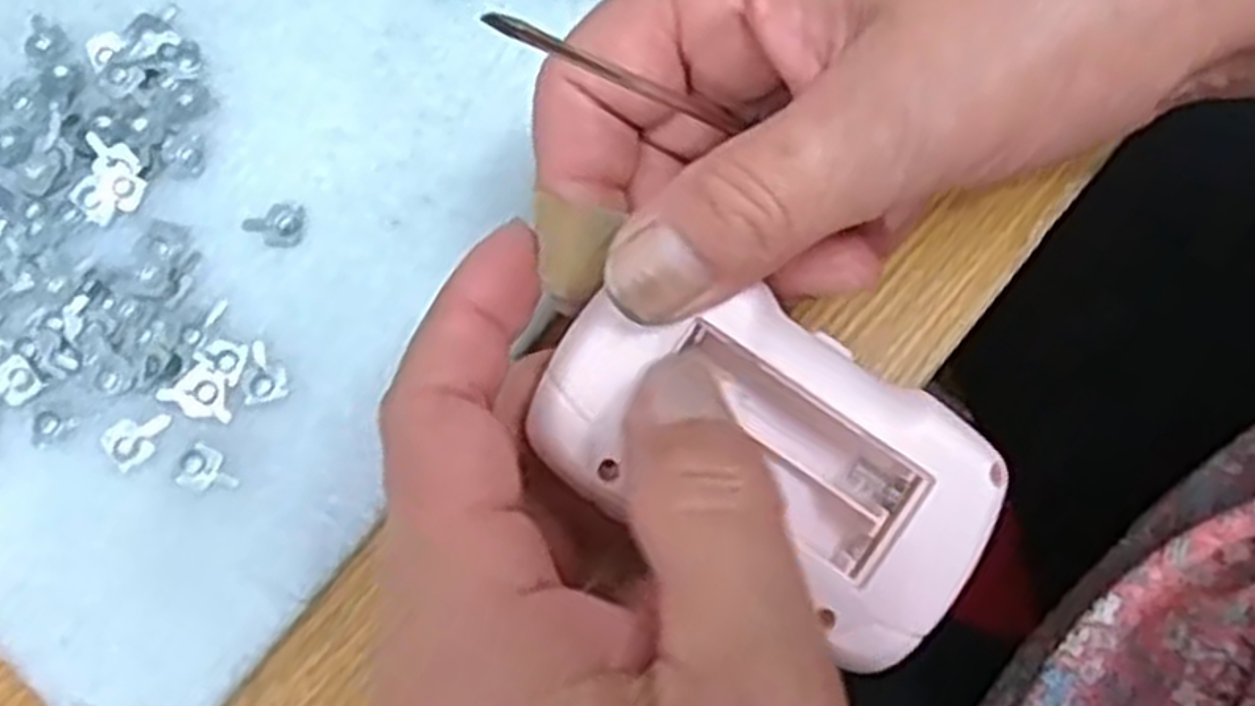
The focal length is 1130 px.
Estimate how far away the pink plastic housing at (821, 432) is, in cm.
21.4
